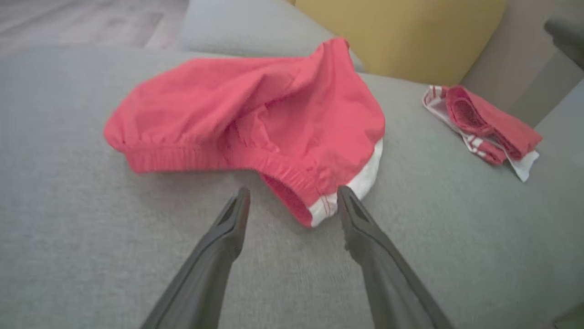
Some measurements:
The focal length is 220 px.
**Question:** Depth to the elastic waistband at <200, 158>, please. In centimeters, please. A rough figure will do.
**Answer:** 15 centimeters.

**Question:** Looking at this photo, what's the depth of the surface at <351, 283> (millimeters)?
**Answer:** 163 millimeters.

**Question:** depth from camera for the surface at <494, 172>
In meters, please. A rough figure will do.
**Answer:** 0.29 meters.

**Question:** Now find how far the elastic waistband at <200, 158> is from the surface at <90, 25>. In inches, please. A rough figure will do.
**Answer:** 76 inches.

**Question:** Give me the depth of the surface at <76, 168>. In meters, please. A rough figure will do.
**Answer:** 0.16 meters.

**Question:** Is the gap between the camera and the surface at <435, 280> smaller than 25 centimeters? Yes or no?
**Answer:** Yes.

